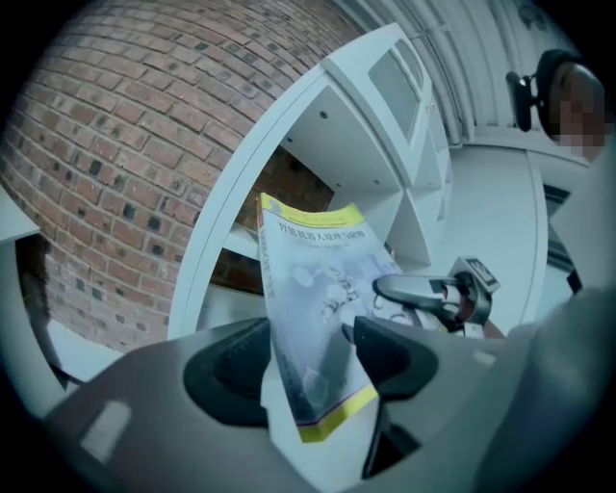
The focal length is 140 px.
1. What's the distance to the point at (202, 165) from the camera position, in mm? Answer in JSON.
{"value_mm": 307}
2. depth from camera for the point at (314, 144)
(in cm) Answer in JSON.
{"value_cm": 28.0}
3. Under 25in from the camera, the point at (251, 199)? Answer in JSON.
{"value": true}
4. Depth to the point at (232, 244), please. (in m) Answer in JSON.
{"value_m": 0.134}
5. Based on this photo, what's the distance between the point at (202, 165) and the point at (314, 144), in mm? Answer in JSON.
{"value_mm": 299}
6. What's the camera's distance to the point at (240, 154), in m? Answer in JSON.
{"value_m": 0.115}
